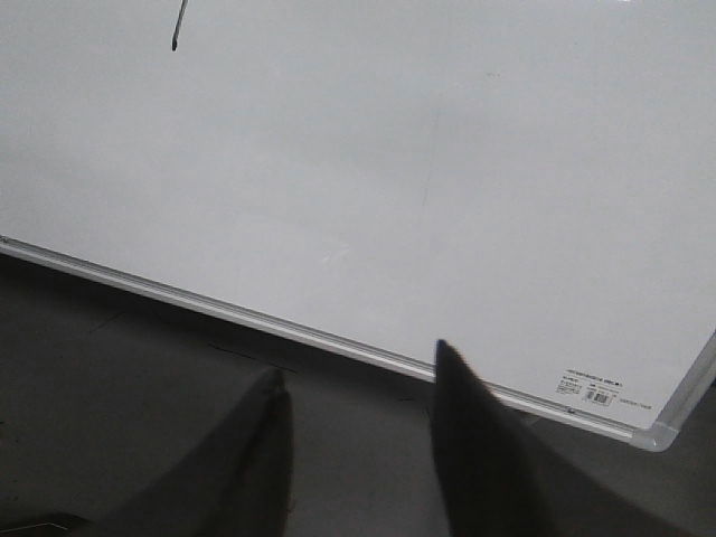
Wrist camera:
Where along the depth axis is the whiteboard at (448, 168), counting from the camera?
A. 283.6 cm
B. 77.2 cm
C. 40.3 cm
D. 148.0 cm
C. 40.3 cm
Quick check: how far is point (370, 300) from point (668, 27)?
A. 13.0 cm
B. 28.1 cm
B. 28.1 cm
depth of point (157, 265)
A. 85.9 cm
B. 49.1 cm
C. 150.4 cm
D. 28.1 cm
B. 49.1 cm
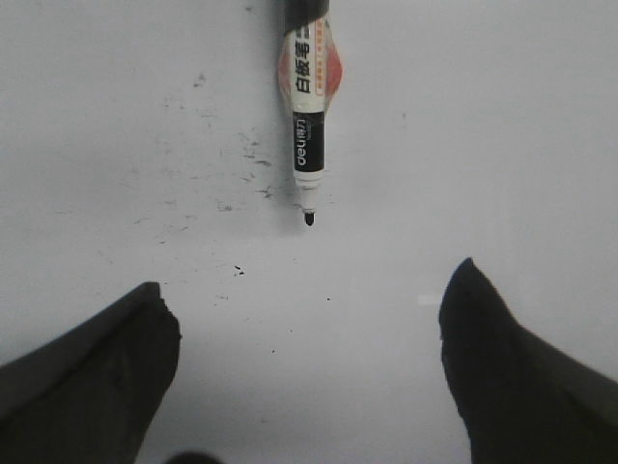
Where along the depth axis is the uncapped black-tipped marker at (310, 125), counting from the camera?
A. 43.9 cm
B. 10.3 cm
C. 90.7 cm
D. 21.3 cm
D. 21.3 cm
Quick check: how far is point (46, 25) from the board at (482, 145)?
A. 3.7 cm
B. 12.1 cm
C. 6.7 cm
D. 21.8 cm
D. 21.8 cm
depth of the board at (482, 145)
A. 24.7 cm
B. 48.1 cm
A. 24.7 cm
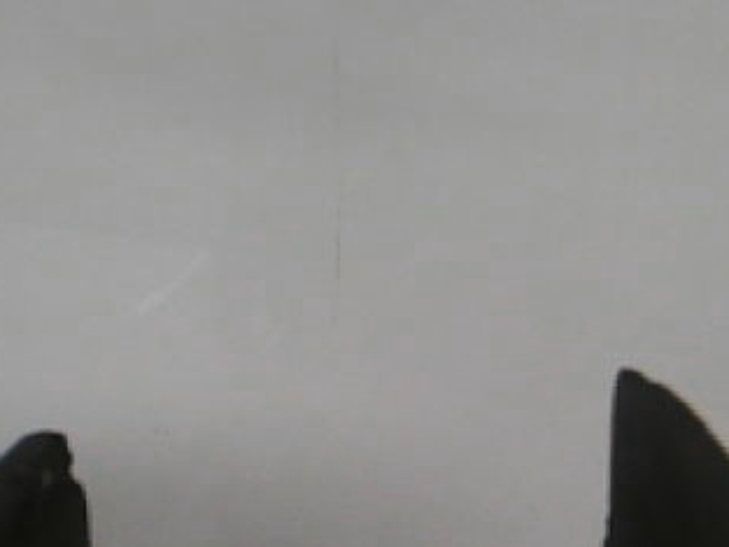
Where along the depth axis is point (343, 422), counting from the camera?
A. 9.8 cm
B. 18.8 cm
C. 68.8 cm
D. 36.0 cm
D. 36.0 cm
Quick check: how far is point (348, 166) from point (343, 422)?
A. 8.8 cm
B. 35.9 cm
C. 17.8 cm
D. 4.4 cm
A. 8.8 cm
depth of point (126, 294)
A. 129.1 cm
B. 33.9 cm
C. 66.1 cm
B. 33.9 cm
